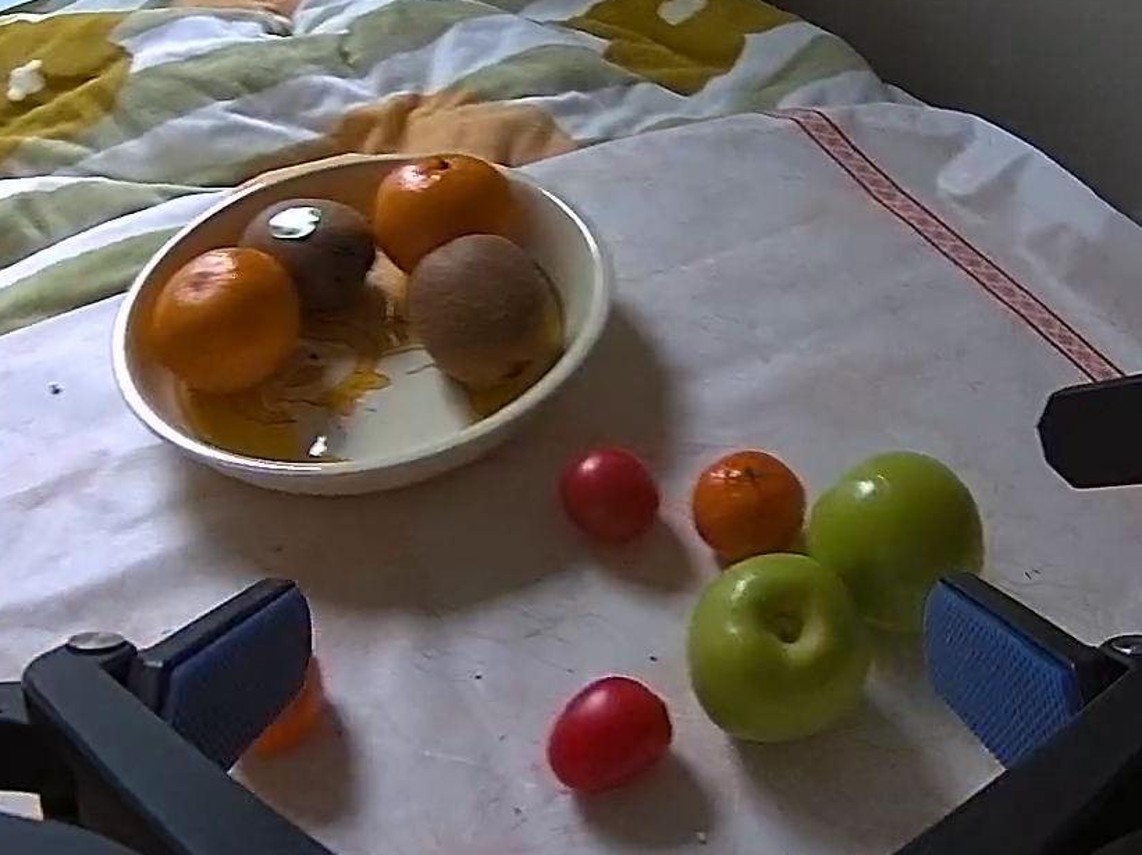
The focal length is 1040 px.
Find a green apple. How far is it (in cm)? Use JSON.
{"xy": [775, 636], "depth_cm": 27.0}
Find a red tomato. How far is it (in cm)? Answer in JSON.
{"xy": [605, 491], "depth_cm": 33.7}
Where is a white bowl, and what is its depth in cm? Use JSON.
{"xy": [390, 416], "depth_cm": 38.6}
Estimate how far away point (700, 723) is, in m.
0.295
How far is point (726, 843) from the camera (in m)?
0.265
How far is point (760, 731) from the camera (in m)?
0.269
